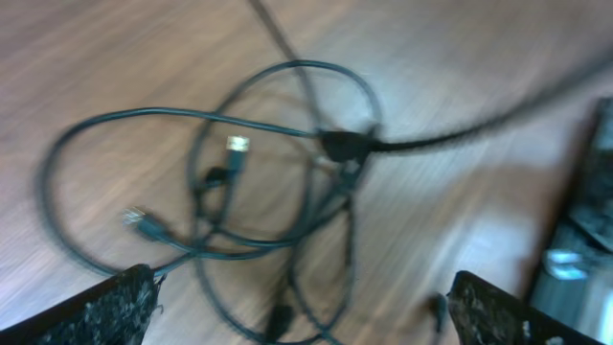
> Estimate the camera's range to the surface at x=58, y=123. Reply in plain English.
Along the camera's viewing axis, the surface at x=58, y=123 is 24.4 centimetres out.
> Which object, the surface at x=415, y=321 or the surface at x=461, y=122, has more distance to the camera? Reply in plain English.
In terms of distance to the camera, between the surface at x=415, y=321 and the surface at x=461, y=122 the larger belongs to the surface at x=461, y=122.
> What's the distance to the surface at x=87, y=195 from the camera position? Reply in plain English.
Seen from the camera, the surface at x=87, y=195 lies at a depth of 23.7 centimetres.
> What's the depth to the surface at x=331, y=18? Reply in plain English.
The range from the camera to the surface at x=331, y=18 is 35.0 centimetres.
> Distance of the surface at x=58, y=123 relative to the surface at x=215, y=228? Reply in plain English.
The straight-line distance between the surface at x=215, y=228 and the surface at x=58, y=123 is 14.9 centimetres.
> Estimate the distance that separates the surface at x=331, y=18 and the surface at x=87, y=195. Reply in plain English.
The real-world distance between the surface at x=331, y=18 and the surface at x=87, y=195 is approximately 29.8 centimetres.
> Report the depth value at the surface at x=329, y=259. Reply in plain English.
The surface at x=329, y=259 has a depth from the camera of 28.0 centimetres.
